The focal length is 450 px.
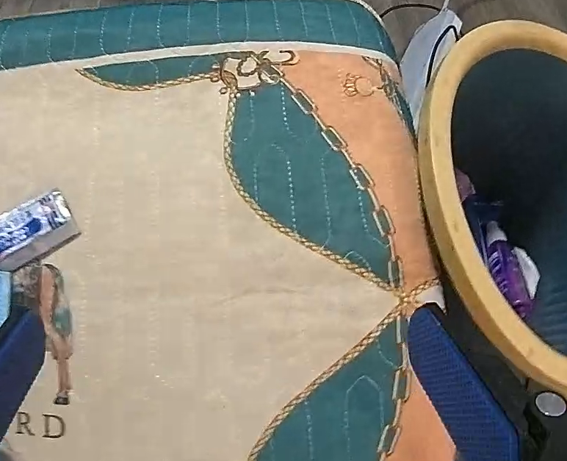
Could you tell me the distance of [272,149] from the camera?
0.255 m

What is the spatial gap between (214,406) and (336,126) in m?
0.171

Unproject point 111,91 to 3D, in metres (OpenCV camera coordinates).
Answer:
(-0.106, -0.086, 0.256)

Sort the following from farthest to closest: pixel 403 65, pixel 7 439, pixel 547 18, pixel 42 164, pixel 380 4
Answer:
pixel 547 18 > pixel 380 4 > pixel 403 65 > pixel 42 164 > pixel 7 439

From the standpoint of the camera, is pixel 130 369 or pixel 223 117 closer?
pixel 130 369

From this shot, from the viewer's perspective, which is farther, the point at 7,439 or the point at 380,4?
the point at 380,4

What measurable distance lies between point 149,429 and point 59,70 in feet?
0.737

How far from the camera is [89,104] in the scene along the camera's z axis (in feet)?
0.830

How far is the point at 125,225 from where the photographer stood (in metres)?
0.237

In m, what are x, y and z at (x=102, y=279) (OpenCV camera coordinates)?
(-0.095, 0.028, 0.227)

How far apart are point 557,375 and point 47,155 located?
317mm

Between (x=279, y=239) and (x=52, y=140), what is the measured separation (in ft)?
0.489

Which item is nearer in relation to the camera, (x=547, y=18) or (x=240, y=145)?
(x=240, y=145)

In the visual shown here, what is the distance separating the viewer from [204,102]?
260 millimetres

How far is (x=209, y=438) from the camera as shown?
0.204m

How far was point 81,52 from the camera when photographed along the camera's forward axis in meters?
0.257

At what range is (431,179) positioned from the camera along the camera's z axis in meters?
0.227

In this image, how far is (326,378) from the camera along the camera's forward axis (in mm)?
217

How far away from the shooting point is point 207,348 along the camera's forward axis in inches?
8.65

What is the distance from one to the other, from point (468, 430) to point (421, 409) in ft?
0.474

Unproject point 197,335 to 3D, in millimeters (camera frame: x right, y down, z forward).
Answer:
(-42, 53, 221)

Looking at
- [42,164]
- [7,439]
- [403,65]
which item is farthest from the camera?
[403,65]

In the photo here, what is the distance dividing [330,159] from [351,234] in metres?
0.046
